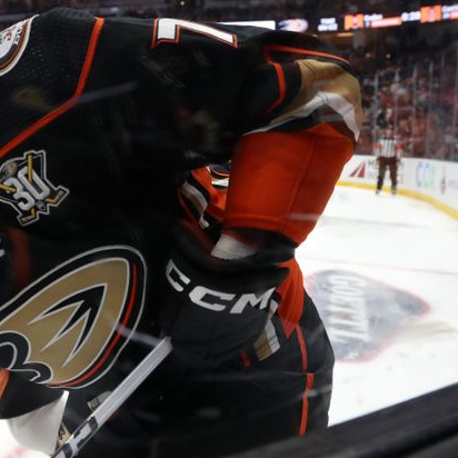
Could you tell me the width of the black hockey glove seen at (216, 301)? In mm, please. 196
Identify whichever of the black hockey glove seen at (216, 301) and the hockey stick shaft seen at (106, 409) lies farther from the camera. hockey stick shaft
